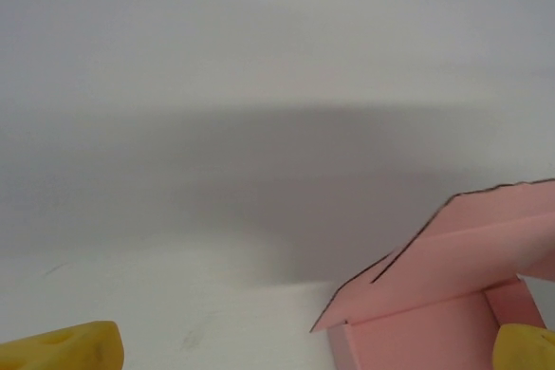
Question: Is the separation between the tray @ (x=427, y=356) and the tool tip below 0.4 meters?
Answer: yes

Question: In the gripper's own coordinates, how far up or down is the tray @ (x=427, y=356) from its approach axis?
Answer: 0.161 meters down

